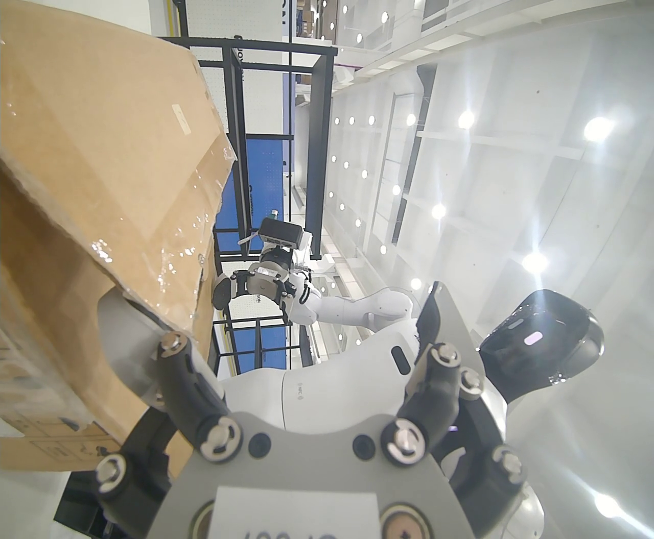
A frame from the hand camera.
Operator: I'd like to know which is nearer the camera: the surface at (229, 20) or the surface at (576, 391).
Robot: That would be the surface at (229, 20).
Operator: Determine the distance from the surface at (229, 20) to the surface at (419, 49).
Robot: About 12.5 feet apart.
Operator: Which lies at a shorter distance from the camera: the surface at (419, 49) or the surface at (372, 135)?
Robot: It looks like the surface at (419, 49) is nearer.
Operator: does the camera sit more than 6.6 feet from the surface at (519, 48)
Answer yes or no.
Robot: yes
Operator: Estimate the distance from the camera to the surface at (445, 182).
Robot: I'd estimate 16.0 feet.
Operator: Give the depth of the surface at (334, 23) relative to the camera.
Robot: I'd estimate 16.0 feet.
